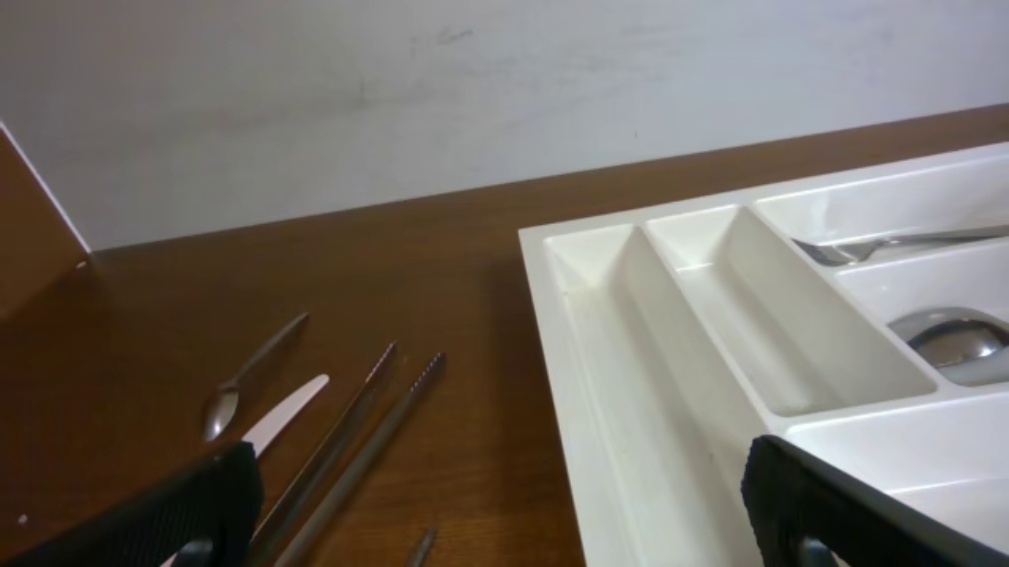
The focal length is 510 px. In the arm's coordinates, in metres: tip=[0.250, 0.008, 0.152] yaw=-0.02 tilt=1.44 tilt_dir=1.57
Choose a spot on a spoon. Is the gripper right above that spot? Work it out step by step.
Spoon: at (957, 337)
Spot straight below the gripper: below the image
Error right in the image ≈ 0.250 m
Error up in the image ≈ 0.176 m
Image right, in the arm's axes = (cos(yaw), sin(yaw)) = (cos(-0.02), sin(-0.02)) = (1.000, -0.020)
Image up, in the arm's axes = (-sin(yaw), cos(yaw)) = (0.020, 1.000)
Move = error right × image right + error up × image up = 0.250 × (1.000, -0.020) + 0.176 × (0.020, 1.000) = (0.254, 0.171) m
New position = tip + move = (0.250, 0.008) + (0.254, 0.171) = (0.504, 0.179) m
Distance to move = √(0.254² + 0.171²) = 0.306 m
Lined up (within 0.02 m)? 0.306 ≥ 0.02, so no
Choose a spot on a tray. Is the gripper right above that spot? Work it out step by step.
Tray: at (741, 304)
Spot straight below the gripper: below the image
Error right in the image ≈ 0.148 m
Error up in the image ≈ 0.244 m
Image right, in the arm's axes = (cos(yaw), sin(yaw)) = (cos(-0.02), sin(-0.02)) = (1.000, -0.020)
Image up, in the arm's axes = (-sin(yaw), cos(yaw)) = (0.020, 1.000)
Move = error right × image right + error up × image up = 0.148 × (1.000, -0.020) + 0.244 × (0.020, 1.000) = (0.153, 0.241) m
New position = tip + move = (0.250, 0.008) + (0.153, 0.241) = (0.403, 0.249) m
Distance to move = √(0.153² + 0.241²) = 0.285 m
Lined up (within 0.02 m)? 0.285 ≥ 0.02, so no
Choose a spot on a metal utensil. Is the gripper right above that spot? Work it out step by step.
Metal utensil: at (223, 403)
Spot straight below the gripper: below the image
Error right in the image ≈ -0.227 m
Error up in the image ≈ 0.192 m
Image right, in the arm's axes = (cos(yaw), sin(yaw)) = (cos(-0.02), sin(-0.02)) = (1.000, -0.020)
Image up, in the arm's axes = (-sin(yaw), cos(yaw)) = (0.020, 1.000)
Move = error right × image right + error up × image up = -0.227 × (1.000, -0.020) + 0.192 × (0.020, 1.000) = (-0.223, 0.197) m
New position = tip + move = (0.250, 0.008) + (-0.223, 0.197) = (0.027, 0.205) m
Distance to move = √((-0.223)² + 0.197²) = 0.298 m
Lined up (within 0.02 m)? 0.298 ≥ 0.02, so no
